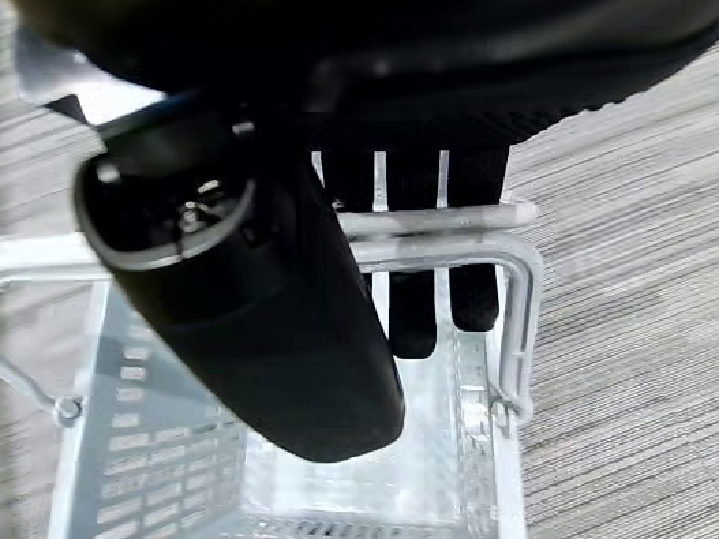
Prompt: Pick the farther one: point (137, 389) or point (396, 247).
Response: I'd go with point (137, 389).

Prompt: Which is at a greater distance from the camera, point (161, 336) or point (524, 461)?
Response: That's point (524, 461).

Prompt: which is deeper point (530, 479) or point (115, 184)
Response: It would be point (530, 479).

Prompt: Please tell me the depth of point (276, 375) as seen from the camera. (Unit: centimeters)
Response: Roughly 7.7 centimetres.

Prompt: Find the distance between point (161, 336) and point (396, 247). (Unit: centimeters)
Response: Around 5.3 centimetres.

Prompt: Next, the distance between point (524, 461) and point (115, 184). (Unit: centimeters)
Response: 63.2 centimetres

